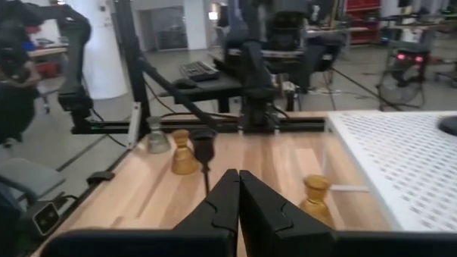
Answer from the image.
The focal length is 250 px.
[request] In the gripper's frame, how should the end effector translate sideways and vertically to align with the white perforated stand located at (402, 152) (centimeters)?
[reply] 21.2 cm right; 6.3 cm down.
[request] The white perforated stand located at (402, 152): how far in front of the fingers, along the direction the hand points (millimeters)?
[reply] 171 mm.
